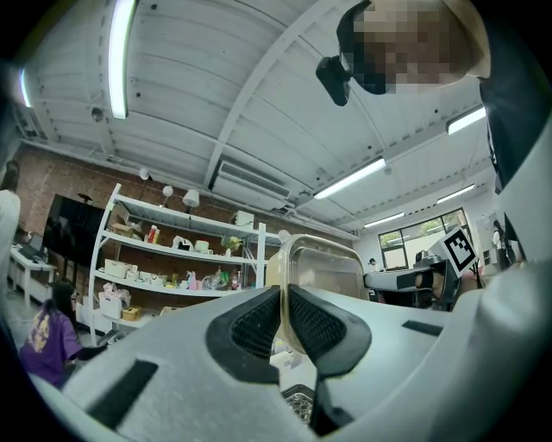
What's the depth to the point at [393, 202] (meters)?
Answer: 2.819 m or so.
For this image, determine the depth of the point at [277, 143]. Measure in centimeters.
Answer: Estimated at 163.0 cm.
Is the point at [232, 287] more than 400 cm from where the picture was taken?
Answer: No.
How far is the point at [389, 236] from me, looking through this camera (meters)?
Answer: The point at [389, 236] sits about 4.381 m away.
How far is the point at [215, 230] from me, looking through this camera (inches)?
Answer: Roughly 69.1 in.
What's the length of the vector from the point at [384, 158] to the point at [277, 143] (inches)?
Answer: It comes to 58.1 in.
